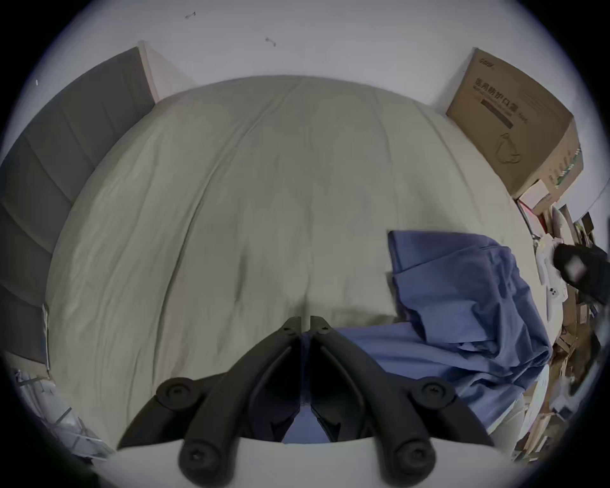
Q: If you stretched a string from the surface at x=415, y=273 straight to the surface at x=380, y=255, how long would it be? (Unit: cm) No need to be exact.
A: Approx. 5 cm.
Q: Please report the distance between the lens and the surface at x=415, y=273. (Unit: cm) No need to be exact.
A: Approx. 19 cm.
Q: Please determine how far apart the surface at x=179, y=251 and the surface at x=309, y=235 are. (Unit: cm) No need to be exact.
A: Approx. 16 cm.
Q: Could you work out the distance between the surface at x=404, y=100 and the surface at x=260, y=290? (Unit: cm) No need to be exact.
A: Approx. 88 cm.
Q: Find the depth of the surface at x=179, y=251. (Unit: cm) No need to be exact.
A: Approx. 19 cm.
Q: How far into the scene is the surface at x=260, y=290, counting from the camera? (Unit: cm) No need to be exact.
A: Approx. 18 cm.
